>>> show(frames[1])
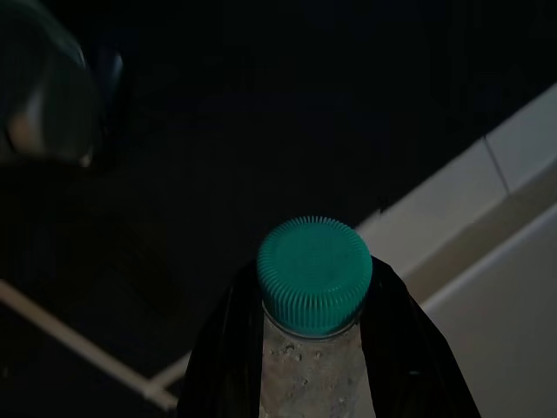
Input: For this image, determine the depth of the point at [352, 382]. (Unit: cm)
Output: About 11.0 cm.
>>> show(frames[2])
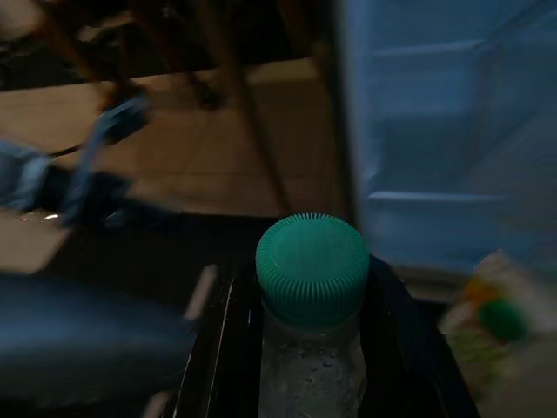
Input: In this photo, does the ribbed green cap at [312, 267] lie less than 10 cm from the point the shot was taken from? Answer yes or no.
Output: Yes.
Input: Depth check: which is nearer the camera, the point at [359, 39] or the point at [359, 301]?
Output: The point at [359, 301].
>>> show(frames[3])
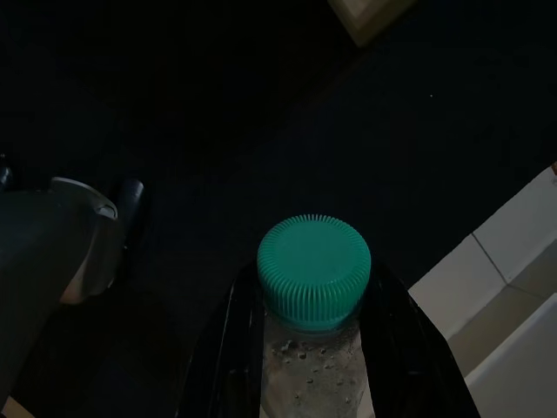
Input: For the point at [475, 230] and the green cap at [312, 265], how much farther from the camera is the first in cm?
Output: About 57.1 cm.
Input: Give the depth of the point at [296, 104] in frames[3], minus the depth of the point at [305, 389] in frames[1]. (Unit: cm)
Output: 47.5 cm.
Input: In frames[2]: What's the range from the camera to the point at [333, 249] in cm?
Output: About 8.3 cm.
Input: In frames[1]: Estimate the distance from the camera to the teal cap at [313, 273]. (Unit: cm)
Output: About 8.3 cm.
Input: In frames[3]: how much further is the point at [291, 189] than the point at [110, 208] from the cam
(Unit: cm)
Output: About 28.0 cm.
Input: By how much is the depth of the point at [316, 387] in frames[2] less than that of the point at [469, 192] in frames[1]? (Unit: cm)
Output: 53.7 cm.
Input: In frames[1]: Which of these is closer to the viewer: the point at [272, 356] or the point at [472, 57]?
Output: The point at [272, 356].
